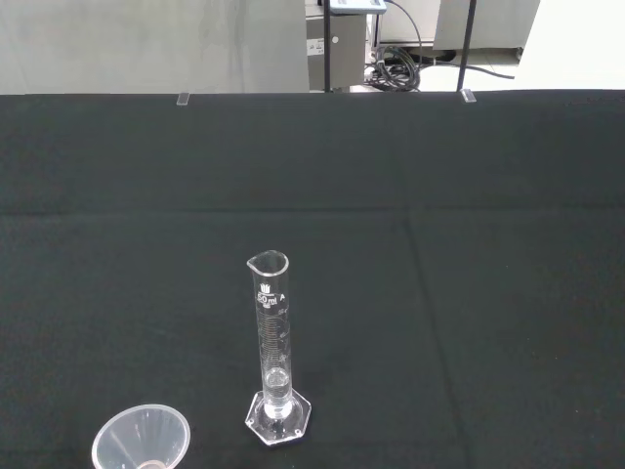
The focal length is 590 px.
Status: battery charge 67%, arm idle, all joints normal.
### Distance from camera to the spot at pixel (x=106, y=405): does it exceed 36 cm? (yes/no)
yes

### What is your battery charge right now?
67%

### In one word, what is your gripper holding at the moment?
Nothing

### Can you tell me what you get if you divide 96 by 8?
Dividing 96 by 8 gives 12.

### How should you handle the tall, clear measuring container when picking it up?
Grip it gently around its body and keep it upright, since it may be fragile and can tip over.

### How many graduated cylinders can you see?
I can see one graduated cylinder.

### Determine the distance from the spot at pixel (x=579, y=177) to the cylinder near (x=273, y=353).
Around 59.9 cm, point to point.

